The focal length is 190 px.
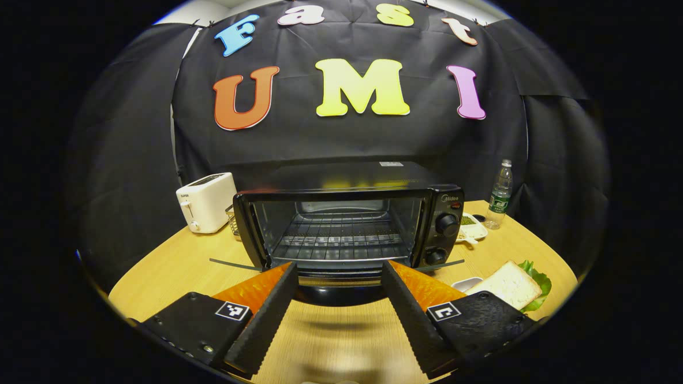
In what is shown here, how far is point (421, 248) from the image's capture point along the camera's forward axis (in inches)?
9.69

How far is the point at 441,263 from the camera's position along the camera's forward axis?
0.25 m

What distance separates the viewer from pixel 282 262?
290mm

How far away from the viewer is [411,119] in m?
0.57

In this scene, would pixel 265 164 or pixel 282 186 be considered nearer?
pixel 282 186

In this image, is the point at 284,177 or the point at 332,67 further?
the point at 332,67

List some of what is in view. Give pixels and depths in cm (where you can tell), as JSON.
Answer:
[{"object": "rack", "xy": [339, 239], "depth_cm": 35.5}, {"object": "table", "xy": [183, 268]}]

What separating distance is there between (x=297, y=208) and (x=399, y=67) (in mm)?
677

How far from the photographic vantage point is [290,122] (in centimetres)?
57.9

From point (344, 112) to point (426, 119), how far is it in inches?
11.71

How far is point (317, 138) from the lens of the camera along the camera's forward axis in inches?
23.37

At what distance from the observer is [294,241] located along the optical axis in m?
0.35

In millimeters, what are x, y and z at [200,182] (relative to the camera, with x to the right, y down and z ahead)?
(-448, -35, 457)

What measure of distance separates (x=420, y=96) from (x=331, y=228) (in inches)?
23.77

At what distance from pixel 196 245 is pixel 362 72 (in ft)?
2.72

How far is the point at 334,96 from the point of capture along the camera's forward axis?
559 mm

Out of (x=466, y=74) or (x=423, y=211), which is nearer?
(x=423, y=211)

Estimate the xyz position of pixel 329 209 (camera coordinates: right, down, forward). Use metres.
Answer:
(-0.030, 0.050, 0.453)
